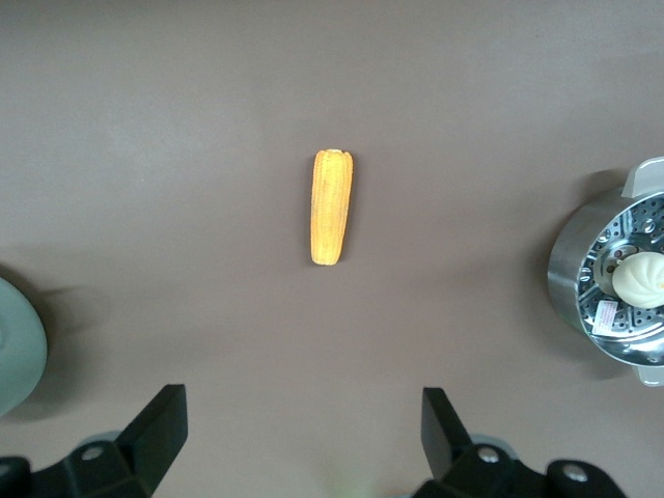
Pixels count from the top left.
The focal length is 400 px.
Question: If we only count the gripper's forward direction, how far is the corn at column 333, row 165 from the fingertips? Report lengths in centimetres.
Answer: In the gripper's forward direction, the gap from the tips to the corn at column 333, row 165 measures 36.8 centimetres.

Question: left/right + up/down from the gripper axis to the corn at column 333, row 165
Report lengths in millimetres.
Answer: The in-plane displacement from the gripper axis to the corn at column 333, row 165 amounts to 13 millimetres to the right and 127 millimetres up.

